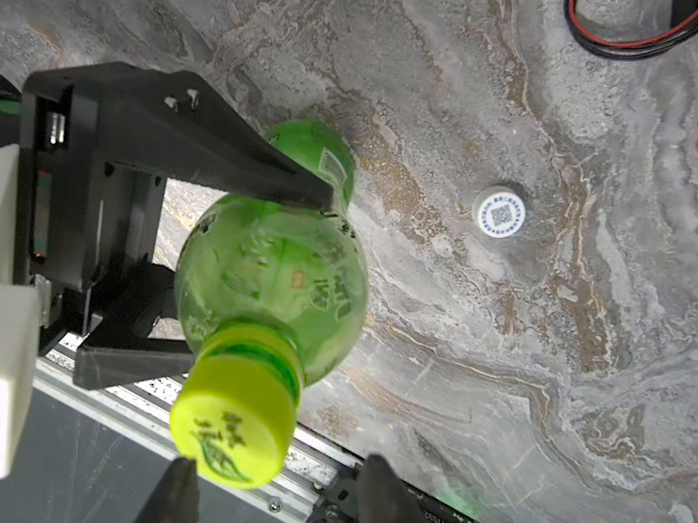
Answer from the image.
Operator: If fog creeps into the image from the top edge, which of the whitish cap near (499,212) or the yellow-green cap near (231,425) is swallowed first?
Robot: The whitish cap.
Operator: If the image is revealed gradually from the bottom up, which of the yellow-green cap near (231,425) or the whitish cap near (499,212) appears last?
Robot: The whitish cap.
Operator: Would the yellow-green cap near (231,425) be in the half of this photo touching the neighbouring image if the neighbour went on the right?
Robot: No.
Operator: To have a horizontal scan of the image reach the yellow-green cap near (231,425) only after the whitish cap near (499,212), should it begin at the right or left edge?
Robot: Right.
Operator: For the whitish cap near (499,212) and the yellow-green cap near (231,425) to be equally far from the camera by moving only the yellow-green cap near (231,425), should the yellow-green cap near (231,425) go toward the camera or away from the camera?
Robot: Away from the camera.
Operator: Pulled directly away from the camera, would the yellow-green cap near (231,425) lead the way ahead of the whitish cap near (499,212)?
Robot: No.
